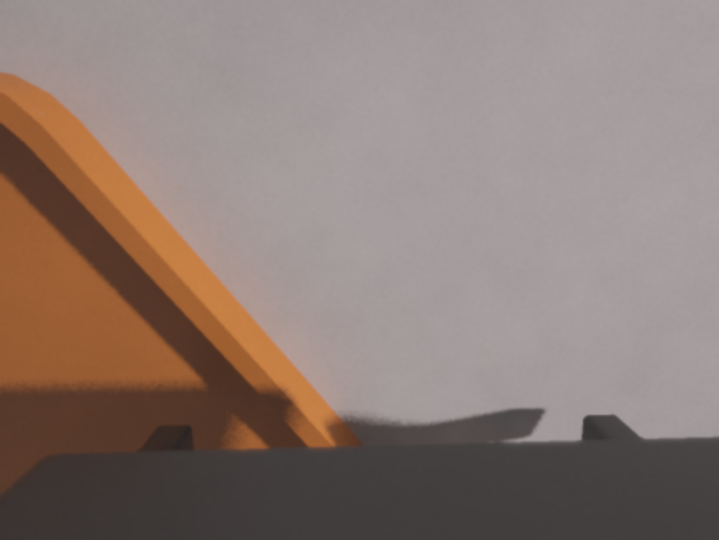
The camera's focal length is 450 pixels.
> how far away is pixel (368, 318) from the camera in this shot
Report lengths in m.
0.114 m
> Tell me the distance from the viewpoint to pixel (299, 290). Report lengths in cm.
11.1 cm
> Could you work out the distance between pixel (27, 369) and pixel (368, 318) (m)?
0.093 m
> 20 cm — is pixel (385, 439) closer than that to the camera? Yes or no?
Yes
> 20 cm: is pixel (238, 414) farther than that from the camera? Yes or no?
No
